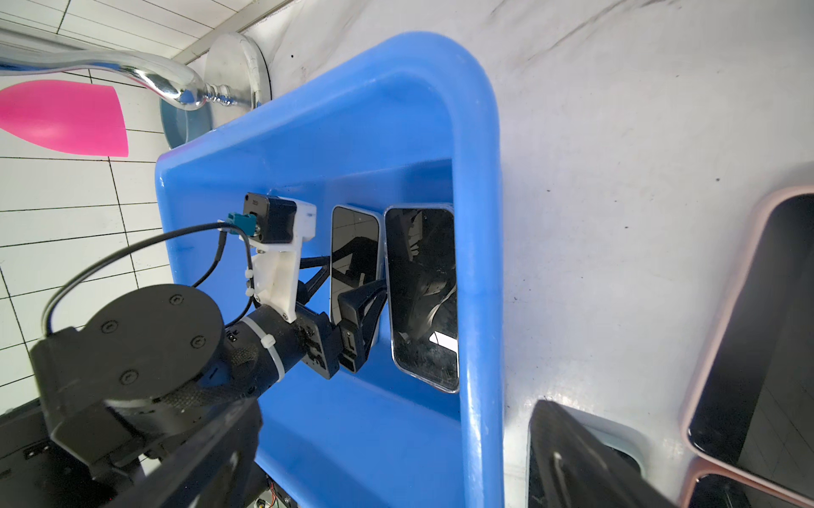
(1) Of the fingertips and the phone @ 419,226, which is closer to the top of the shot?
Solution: The phone @ 419,226
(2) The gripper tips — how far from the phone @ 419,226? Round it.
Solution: Approximately 15 centimeters
